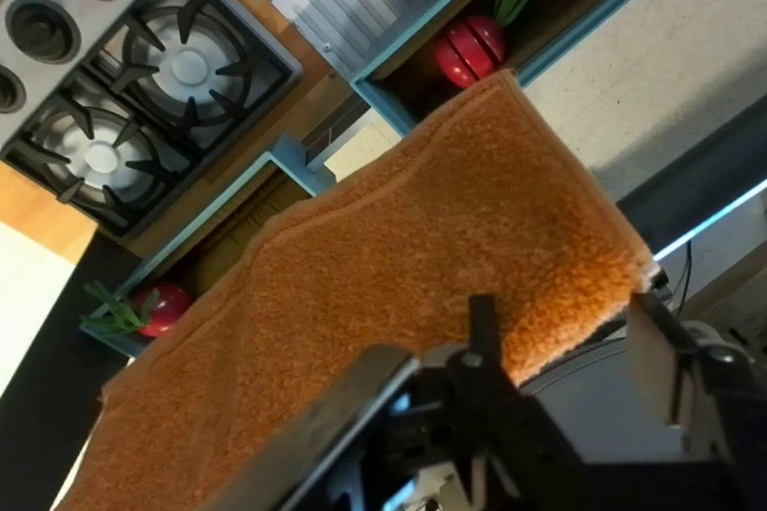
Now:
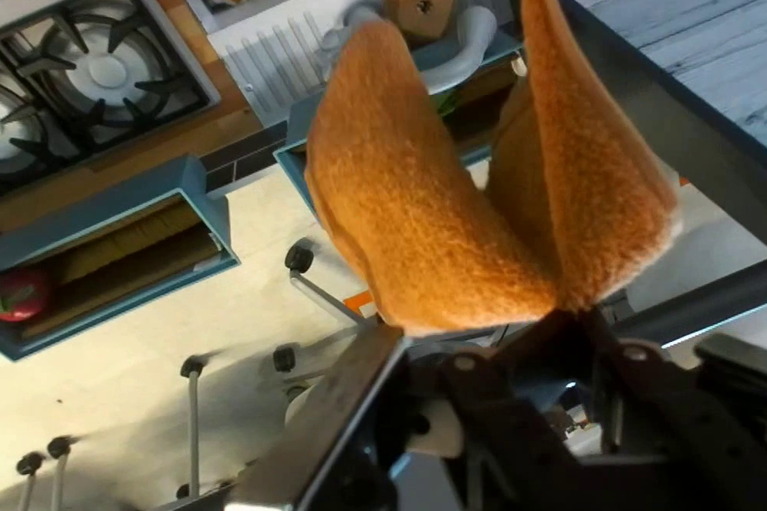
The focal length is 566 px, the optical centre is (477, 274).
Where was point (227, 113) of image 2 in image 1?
[314, 84]
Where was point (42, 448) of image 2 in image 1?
hidden
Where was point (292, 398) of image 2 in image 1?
hidden
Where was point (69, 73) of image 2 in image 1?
[155, 78]
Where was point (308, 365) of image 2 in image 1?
hidden
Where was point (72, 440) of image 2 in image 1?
hidden
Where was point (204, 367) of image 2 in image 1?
hidden
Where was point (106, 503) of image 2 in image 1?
out of view
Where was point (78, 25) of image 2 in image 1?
[150, 25]
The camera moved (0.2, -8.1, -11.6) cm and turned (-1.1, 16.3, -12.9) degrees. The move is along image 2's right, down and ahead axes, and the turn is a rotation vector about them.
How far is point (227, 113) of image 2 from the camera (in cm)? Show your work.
In image 1: (314, 84)
Lens distortion: small
Without the rotation = (314, 84) rotated by (1.1, -16.3, 12.9) degrees = (176, -8)
Shift in y = -8 − 113 = -121 px
Pixels from centre = -8 − 274 = -282 px
Depth = (focal length × move down − pixels from centre × move ahead) / shift = (566 × (-8.1) − (-282) × (-11.6)) / (-121) = (-4584.6 − 3271.2) / (-121) = -7855.8 / (-121) = 64.9 cm
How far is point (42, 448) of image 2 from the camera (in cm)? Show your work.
In image 1: hidden, so can't triangulate
Depth ≈ 156.6 cm
